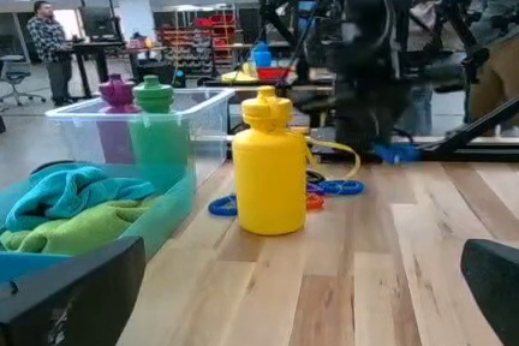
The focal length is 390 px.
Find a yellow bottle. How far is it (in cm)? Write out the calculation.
Pixel: (268, 148)
Edges: (269, 87), (269, 234)
Size in the image = 234 - 87 = 147 px
Actual size ~ 18.1 cm
Depth = focal length * actual size / size in the image = 390 * 18.1 / 147 = 48.0 cm
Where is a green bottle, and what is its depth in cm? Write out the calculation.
Pixel: (159, 129)
Edges: (133, 135), (189, 130)
Size in the image = sqrt((189 - 133)**2 + (135 - 130)**2) = 56 px
Actual size ~ 8.6 cm
Depth = focal length * actual size / size in the image = 390 * 8.6 / 56 = 59.9 cm
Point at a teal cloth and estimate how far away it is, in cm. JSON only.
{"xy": [71, 190], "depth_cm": 44.9}
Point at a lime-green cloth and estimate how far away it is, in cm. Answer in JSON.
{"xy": [73, 236], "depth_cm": 39.8}
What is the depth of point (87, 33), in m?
3.764
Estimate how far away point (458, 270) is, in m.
0.415
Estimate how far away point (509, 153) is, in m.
0.729
